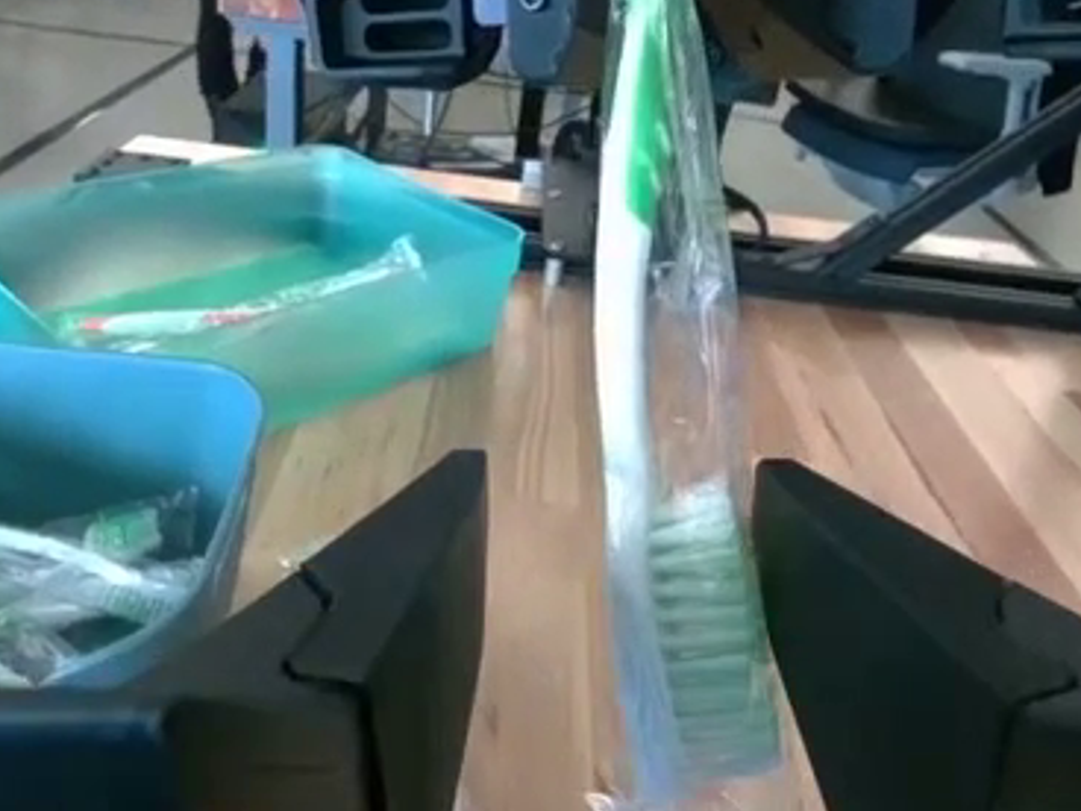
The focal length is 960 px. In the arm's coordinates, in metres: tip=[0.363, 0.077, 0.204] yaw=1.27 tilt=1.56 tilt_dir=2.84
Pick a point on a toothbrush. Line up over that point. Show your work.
Toothbrush: pixel (685, 600)
Spot straight below the gripper: (625, 514)
Error right in the image ≈ 0.005 m
Error up in the image ≈ -0.011 m
Image right, in the arm's axes = (cos(yaw), sin(yaw)) = (cos(1.27), sin(1.27)) = (0.296, 0.955)
Image up, in the arm's axes = (-sin(yaw), cos(yaw)) = (-0.955, 0.296)
Move = error right × image right + error up × image up = 0.005 × (0.296, 0.955) + (-0.011) × (-0.955, 0.296) = (0.012, 0.002) m
Target = tip + move = (0.363, 0.077) + (0.012, 0.002) = (0.375, 0.079) m
Length of the move = √(0.012² + 0.002²) = 0.012 m
Lined up to begin with (within 0.02 m)? 0.012 < 0.02, so yes
